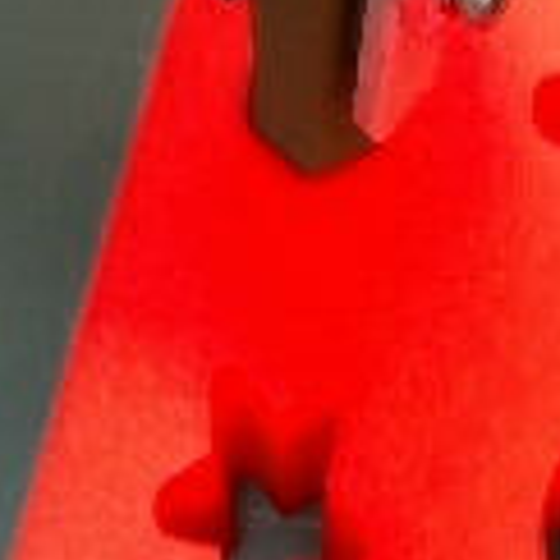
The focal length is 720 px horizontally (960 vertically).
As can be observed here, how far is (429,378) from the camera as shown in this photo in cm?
13.8

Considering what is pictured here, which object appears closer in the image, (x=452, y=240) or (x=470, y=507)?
(x=470, y=507)

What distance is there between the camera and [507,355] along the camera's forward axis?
0.139 meters

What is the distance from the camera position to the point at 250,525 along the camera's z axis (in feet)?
0.557

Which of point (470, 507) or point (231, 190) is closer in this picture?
point (470, 507)

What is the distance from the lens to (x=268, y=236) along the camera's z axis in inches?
5.95

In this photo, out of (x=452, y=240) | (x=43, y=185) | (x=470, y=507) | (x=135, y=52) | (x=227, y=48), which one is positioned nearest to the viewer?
(x=470, y=507)

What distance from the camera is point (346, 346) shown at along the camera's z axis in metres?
0.141

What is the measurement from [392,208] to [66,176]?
0.115 m

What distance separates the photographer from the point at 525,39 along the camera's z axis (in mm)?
168

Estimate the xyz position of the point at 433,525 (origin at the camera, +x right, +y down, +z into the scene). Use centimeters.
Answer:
(2.6, 3.1, 12.8)

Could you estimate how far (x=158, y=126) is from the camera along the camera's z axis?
16.3 cm

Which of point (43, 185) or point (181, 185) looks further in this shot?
point (43, 185)

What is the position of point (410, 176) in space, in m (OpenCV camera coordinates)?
(0.028, -0.017, 0.155)

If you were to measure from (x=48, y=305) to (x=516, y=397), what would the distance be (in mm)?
130

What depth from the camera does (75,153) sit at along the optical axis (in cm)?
22.6

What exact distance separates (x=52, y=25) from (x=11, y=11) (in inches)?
0.69

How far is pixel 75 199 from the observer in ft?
0.720

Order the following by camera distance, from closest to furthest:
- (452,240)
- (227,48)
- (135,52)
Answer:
(452,240)
(227,48)
(135,52)

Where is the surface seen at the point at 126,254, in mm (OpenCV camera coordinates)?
(-32, -4, 151)

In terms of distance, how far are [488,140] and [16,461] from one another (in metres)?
0.132

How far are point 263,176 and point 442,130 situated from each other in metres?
0.041

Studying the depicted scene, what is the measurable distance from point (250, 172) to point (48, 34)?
12.6 centimetres
